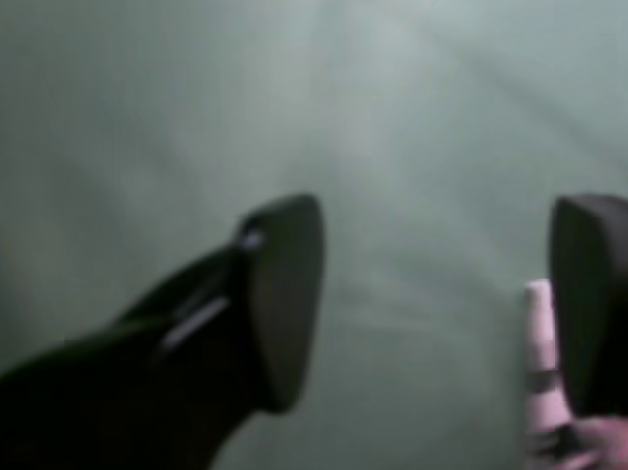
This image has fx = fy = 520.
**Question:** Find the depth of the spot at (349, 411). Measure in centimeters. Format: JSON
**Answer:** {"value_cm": 24.0}

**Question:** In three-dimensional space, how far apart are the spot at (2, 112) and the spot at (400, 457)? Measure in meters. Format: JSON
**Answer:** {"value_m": 0.252}

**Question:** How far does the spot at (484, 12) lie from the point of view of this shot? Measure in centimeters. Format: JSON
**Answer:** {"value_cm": 38.9}

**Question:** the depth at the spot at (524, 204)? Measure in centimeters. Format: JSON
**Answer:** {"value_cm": 30.9}

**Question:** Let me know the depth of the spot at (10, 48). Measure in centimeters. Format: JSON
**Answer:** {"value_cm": 31.6}

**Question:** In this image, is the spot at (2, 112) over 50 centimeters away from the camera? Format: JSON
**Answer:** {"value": false}

